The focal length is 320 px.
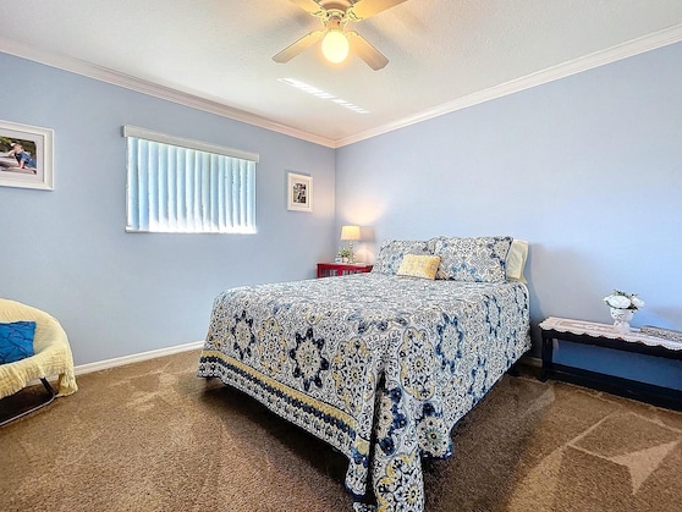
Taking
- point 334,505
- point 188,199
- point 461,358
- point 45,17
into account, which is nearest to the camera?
point 334,505

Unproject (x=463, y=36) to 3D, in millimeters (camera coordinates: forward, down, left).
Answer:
(2196, -1593, -890)

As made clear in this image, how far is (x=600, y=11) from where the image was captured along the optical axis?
192cm

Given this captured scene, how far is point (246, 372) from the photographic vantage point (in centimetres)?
211

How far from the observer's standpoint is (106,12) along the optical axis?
204cm

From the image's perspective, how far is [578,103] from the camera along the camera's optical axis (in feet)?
8.40

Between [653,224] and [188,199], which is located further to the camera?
[188,199]

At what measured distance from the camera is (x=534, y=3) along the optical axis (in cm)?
186

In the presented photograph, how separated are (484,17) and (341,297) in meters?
2.06

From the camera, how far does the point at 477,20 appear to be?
2.02m

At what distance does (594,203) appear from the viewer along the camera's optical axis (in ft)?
8.26

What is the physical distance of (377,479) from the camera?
4.08 feet

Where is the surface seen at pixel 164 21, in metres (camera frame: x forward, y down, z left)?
(2.12, -1.58, 1.18)

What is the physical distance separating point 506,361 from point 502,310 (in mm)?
388

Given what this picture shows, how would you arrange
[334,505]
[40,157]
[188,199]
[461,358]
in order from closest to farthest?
1. [334,505]
2. [461,358]
3. [40,157]
4. [188,199]

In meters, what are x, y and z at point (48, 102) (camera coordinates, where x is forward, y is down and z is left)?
(2.59, -1.23, 2.32)

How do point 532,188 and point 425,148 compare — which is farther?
point 425,148

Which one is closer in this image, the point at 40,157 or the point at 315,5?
the point at 315,5

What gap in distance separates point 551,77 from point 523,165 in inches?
30.4

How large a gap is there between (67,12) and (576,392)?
434 cm

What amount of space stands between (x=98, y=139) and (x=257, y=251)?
71.6 inches

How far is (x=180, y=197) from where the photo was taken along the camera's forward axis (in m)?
3.33

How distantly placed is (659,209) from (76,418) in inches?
165
